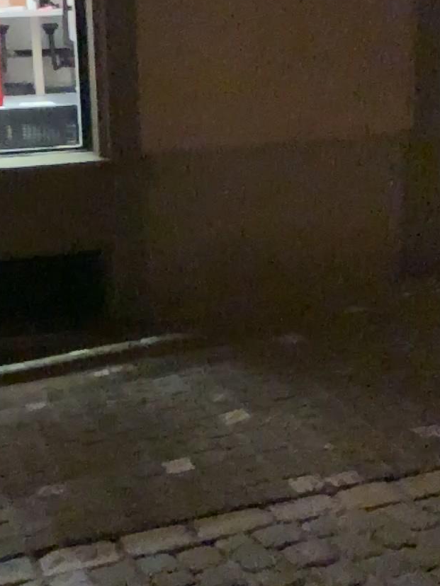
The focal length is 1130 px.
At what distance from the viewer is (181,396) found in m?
4.40

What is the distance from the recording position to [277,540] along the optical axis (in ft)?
10.8

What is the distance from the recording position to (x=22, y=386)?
15.1 ft

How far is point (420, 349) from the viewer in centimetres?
469

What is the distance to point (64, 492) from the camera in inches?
144

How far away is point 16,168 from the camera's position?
4995mm
